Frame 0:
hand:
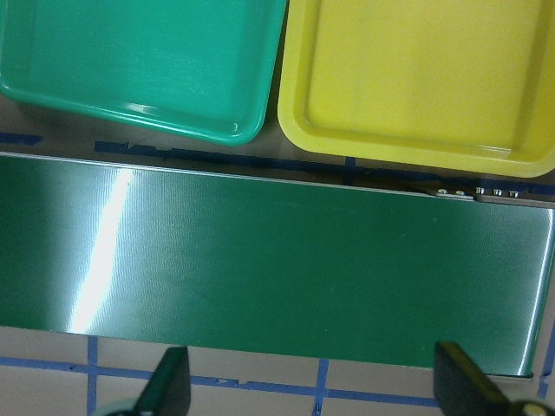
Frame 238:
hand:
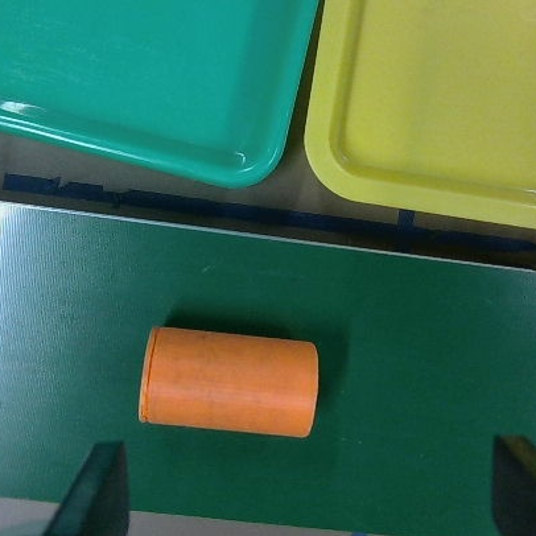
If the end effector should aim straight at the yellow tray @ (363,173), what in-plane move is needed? Right: 49 millimeters, up: 70 millimeters.
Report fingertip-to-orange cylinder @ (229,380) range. 127 millimeters.
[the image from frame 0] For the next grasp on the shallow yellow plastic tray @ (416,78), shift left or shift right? Right.
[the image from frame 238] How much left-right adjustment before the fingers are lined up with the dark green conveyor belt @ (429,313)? Right: 76 millimeters.
